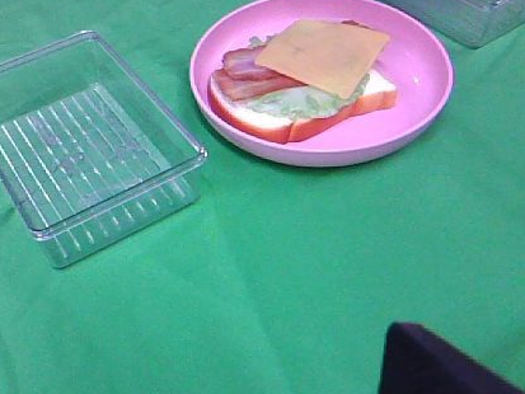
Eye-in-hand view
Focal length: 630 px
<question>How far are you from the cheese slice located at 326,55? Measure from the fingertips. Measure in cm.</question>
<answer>44.5 cm</answer>
